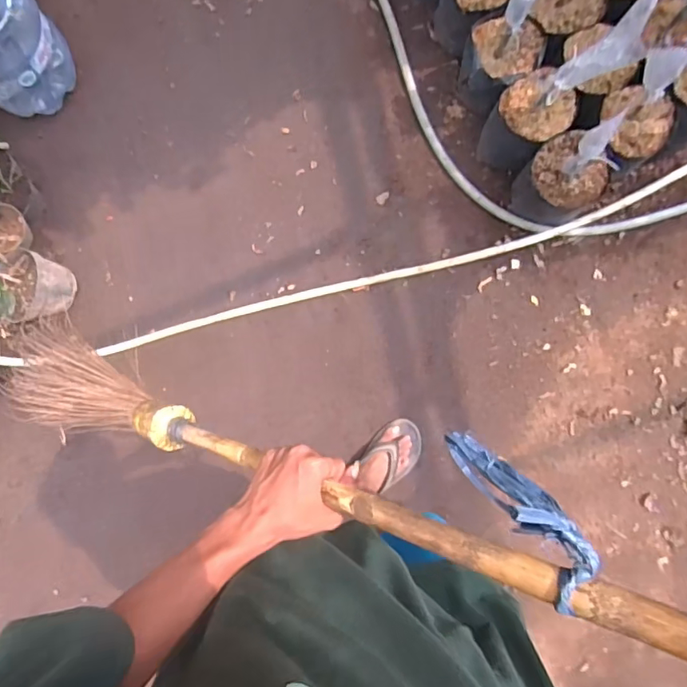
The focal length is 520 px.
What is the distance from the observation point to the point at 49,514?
1205 mm

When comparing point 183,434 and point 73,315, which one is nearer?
point 183,434

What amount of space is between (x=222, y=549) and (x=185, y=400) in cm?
88.9

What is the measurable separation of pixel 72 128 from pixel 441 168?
94.4cm

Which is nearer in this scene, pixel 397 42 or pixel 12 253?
pixel 12 253

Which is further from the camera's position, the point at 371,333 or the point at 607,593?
the point at 371,333

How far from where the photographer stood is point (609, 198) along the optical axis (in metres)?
1.295

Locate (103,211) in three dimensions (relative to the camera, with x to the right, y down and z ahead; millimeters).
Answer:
(-632, -343, 1284)

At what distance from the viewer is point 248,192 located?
4.324 feet

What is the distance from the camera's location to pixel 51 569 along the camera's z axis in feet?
3.938

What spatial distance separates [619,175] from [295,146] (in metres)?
0.749

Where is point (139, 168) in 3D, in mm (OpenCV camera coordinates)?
(-536, -452, 1294)

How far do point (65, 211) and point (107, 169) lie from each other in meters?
0.153

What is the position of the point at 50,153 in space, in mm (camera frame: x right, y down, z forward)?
(-770, -495, 1272)

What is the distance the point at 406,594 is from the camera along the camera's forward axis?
458mm

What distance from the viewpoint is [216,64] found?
4.334 feet

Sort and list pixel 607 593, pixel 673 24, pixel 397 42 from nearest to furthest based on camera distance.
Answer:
1. pixel 607 593
2. pixel 673 24
3. pixel 397 42

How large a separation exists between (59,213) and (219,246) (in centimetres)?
42.3

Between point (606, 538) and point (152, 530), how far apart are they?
107.6 cm

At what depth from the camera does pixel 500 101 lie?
1.165 metres

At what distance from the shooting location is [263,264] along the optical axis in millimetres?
1305

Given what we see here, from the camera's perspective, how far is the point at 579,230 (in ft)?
4.281

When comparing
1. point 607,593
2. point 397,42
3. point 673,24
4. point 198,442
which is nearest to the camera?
point 607,593
